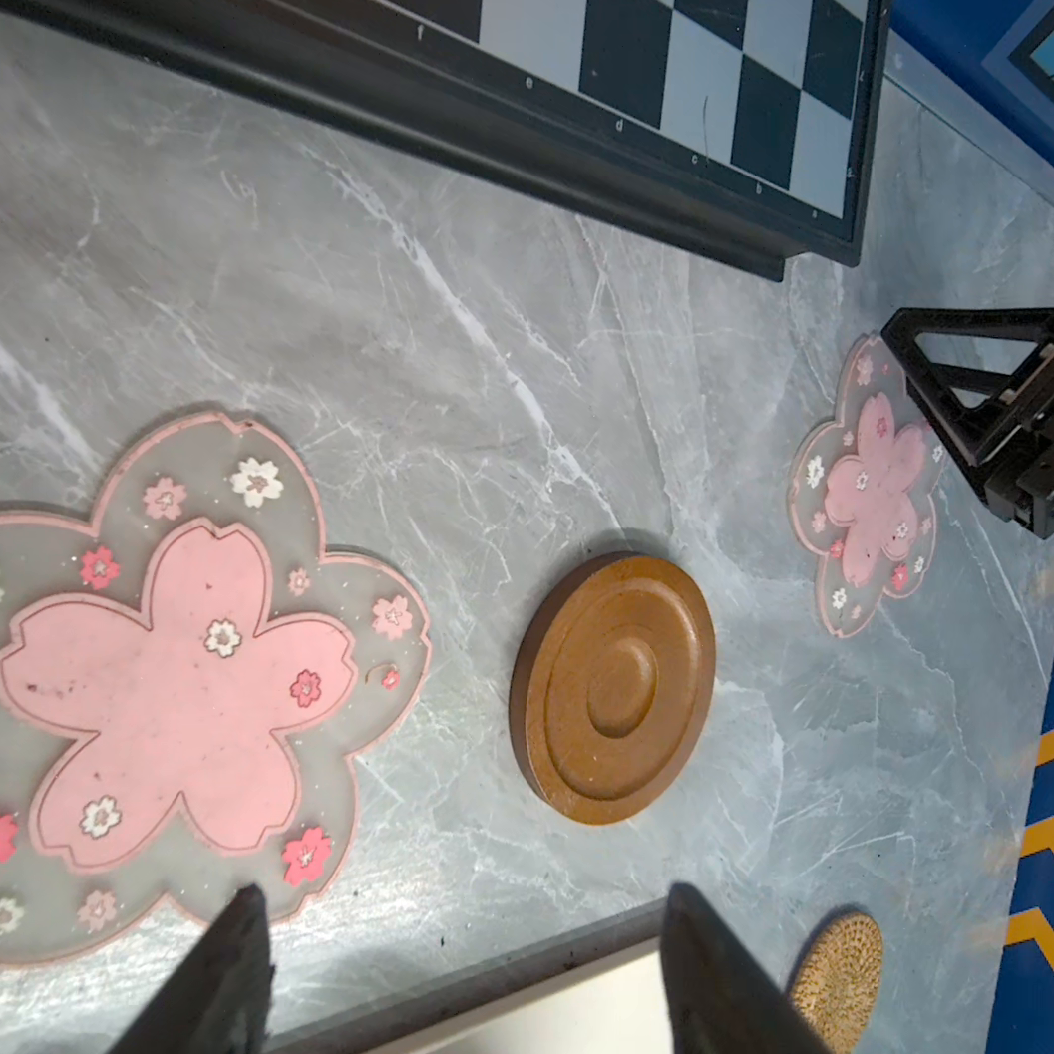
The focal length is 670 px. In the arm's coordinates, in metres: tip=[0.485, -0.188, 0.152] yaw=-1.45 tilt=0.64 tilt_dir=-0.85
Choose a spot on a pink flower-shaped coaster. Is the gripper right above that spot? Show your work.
Pink flower-shaped coaster: at (149, 668)
Going straight down, the gripper lands at: (233, 671)
Offset right in the image ≈ -0.024 m
Offset up in the image ≈ 0.005 m
Image right, in the arm's axes = (cos(yaw), sin(yaw)) = (cos(-1.45), sin(-1.45)) = (0.121, -0.993)
Image up, in the arm's axes = (-sin(yaw), cos(yaw)) = (0.993, 0.121)
Move = offset right × image right + offset up × image up = -0.024 × (0.121, -0.993) + 0.005 × (0.993, 0.121) = (0.002, 0.024) m
New position = tip + move = (0.485, -0.188) + (0.002, 0.024) = (0.487, -0.164) m
Distance to move = √(0.002² + 0.024²) = 0.024 m
Lined up (within 0.02 m)? 0.024 ≥ 0.02, so no
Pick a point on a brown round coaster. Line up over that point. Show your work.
Brown round coaster: at (614, 668)
Going straight down, the gripper lands at: (233, 671)
Offset right in the image ≈ 0.156 m
Offset up in the image ≈ -0.023 m
Image right, in the arm's axes = (cos(yaw), sin(yaw)) = (cos(-1.45), sin(-1.45)) = (0.121, -0.993)
Image up, in the arm's axes = (-sin(yaw), cos(yaw)) = (0.993, 0.121)
Move = offset right × image right + offset up × image up = 0.156 × (0.121, -0.993) + (-0.023) × (0.993, 0.121) = (-0.004, -0.158) m
New position = tip + move = (0.485, -0.188) + (-0.004, -0.158) = (0.481, -0.346) m
Distance to move = √((-0.004)² + (-0.158)²) = 0.158 m
Lined up before moving (within 0.02 m)? 0.158 ≥ 0.02, so no
